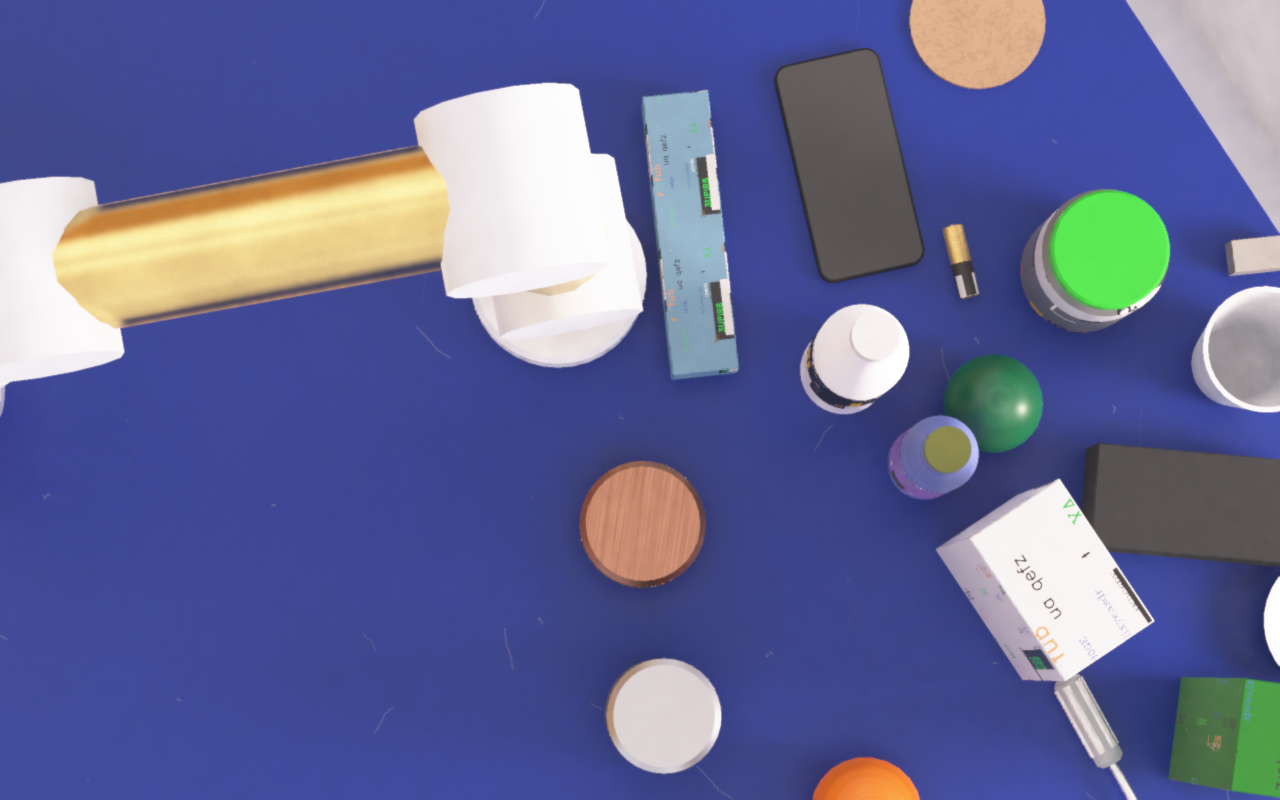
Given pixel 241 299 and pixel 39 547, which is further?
pixel 39 547

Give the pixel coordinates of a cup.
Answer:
[1242,352]

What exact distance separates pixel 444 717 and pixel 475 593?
87 millimetres

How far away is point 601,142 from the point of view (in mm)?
2186

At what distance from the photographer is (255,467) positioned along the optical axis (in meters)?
2.16

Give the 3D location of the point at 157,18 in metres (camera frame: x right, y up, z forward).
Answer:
(-0.333, 0.264, 2.186)

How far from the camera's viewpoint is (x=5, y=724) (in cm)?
214.3

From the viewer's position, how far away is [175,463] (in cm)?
216.1

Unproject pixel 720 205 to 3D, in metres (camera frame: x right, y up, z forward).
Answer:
(0.055, 0.132, 2.148)

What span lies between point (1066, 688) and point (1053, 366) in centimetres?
22.2

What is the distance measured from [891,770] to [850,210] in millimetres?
385

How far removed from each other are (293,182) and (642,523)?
48.3cm

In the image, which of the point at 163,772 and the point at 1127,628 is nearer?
the point at 1127,628

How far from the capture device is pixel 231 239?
1.73 meters

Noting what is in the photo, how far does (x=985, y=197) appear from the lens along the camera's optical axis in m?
2.19

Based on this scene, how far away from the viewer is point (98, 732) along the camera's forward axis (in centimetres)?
214.4

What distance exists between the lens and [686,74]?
219.1cm
